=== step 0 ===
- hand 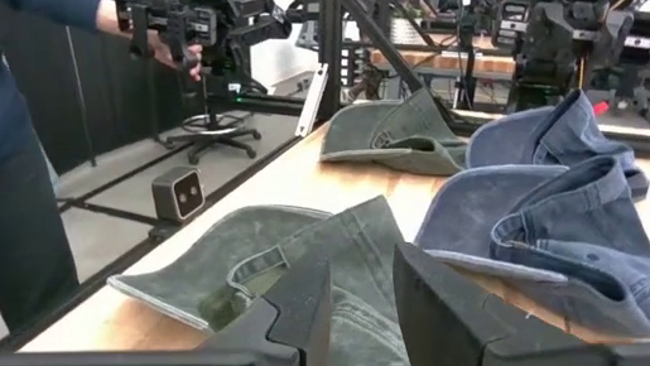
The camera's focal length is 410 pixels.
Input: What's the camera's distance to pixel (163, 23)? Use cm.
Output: About 74.0 centimetres.
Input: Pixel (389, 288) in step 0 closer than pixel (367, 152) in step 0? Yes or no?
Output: Yes.
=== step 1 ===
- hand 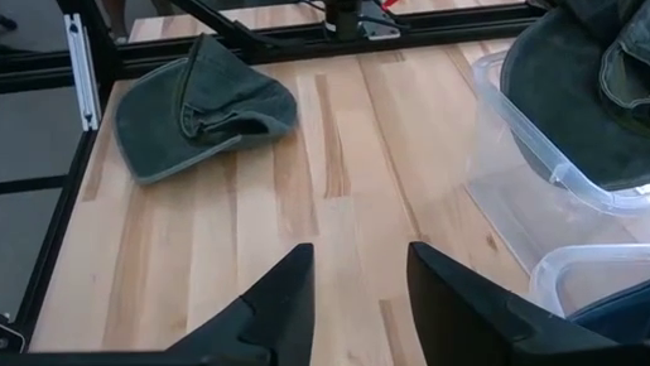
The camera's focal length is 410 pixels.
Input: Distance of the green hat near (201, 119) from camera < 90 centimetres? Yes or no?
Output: Yes.
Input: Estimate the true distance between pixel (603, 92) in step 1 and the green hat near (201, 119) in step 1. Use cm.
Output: About 44.3 centimetres.
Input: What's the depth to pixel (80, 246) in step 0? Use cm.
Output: About 199.1 centimetres.
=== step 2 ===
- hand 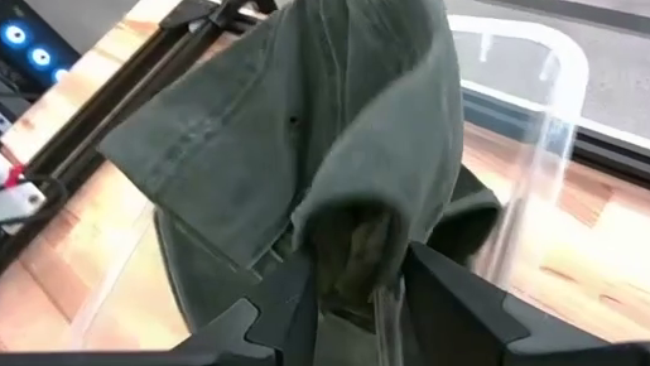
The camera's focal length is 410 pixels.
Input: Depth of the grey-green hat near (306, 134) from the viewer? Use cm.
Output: About 15.6 centimetres.
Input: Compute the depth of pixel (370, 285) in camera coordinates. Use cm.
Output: About 10.9 centimetres.
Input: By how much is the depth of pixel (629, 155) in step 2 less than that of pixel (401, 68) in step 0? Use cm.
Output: 43.7 centimetres.
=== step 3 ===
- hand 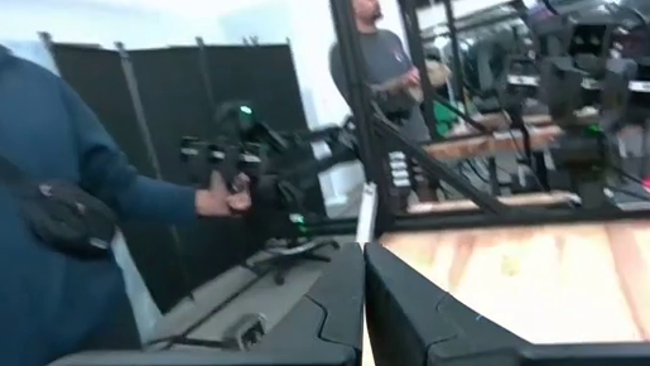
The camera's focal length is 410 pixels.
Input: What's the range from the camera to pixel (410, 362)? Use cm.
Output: About 7.1 centimetres.
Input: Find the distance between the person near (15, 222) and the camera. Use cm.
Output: About 64.7 centimetres.
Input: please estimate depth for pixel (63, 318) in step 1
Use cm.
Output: About 38.4 centimetres.
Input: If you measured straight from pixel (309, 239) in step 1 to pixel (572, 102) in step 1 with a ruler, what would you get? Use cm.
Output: About 27.3 centimetres.
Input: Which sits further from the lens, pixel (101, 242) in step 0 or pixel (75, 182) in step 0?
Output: Pixel (75, 182) in step 0.
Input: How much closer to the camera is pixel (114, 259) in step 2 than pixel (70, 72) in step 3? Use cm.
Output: 205.4 centimetres.
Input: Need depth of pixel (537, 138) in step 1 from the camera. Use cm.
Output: About 31.1 centimetres.
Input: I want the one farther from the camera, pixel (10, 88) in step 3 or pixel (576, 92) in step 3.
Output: Pixel (10, 88) in step 3.
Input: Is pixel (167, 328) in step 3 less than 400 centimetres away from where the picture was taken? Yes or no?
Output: Yes.
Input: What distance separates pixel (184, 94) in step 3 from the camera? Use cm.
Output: About 302.0 centimetres.
